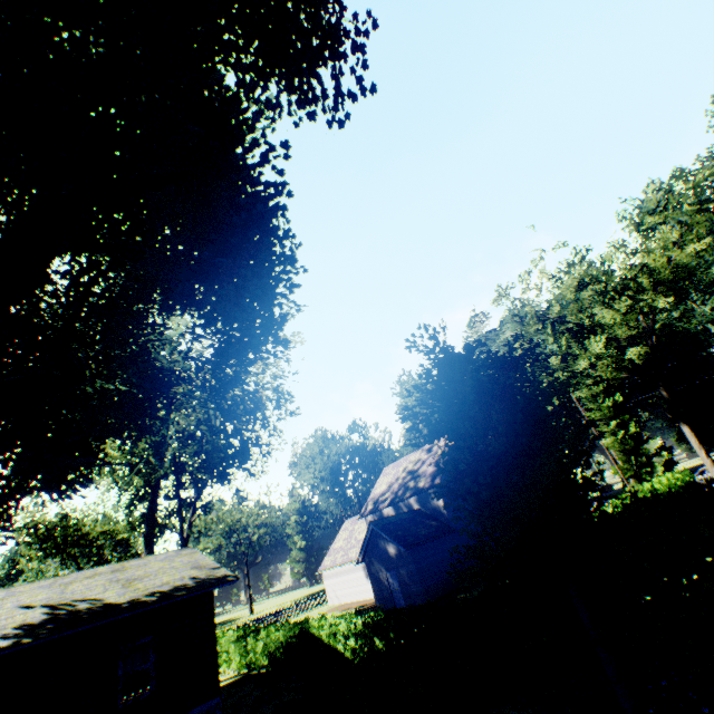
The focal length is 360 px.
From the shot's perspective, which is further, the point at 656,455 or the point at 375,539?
the point at 656,455

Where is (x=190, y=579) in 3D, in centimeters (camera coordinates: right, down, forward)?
(-651, 869, 1394)

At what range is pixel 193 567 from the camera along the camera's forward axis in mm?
15391

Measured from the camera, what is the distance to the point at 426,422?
10234mm

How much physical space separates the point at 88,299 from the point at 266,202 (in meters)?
7.95

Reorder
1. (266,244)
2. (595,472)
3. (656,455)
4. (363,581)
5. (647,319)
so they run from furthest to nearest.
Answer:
1. (656,455)
2. (363,581)
3. (647,319)
4. (266,244)
5. (595,472)

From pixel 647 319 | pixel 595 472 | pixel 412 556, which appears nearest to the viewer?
pixel 595 472

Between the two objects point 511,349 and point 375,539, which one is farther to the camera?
point 375,539

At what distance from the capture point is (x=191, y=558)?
1669cm

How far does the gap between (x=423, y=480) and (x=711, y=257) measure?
41433 millimetres

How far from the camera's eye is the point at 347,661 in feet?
47.3

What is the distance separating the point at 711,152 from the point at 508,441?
209 ft

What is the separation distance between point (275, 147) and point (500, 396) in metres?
9.60

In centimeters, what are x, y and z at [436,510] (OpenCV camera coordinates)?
(645, 1241, 2888)

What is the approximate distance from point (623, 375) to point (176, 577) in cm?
3401

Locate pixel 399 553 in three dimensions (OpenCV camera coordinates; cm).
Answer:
(300, 1376, 2495)

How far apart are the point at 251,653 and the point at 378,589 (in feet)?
31.5

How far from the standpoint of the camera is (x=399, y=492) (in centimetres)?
3278

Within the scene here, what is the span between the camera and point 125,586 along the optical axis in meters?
13.7

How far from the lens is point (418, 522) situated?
27609 millimetres

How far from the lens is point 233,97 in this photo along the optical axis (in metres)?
11.2

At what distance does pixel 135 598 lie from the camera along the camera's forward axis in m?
12.5

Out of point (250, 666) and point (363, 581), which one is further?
point (363, 581)
